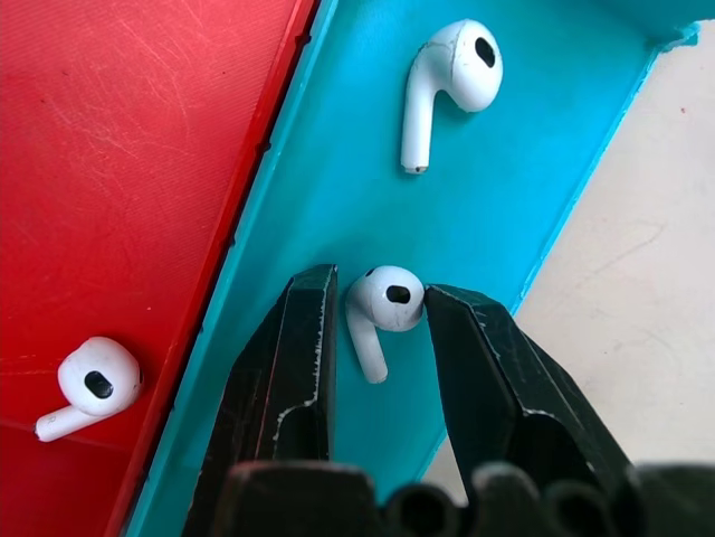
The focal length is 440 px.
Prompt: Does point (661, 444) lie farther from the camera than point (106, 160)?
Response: Yes.

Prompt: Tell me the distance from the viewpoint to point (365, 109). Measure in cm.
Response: ~9.5 centimetres.

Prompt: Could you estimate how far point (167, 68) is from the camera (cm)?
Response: ~9.0 centimetres.

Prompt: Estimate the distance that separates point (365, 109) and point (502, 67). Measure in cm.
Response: ~3.0 centimetres.

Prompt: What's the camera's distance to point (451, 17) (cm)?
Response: ~9.4 centimetres.

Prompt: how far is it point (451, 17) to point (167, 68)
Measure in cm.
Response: ~6.1 centimetres.

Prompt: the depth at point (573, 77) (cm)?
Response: ~10.3 centimetres.

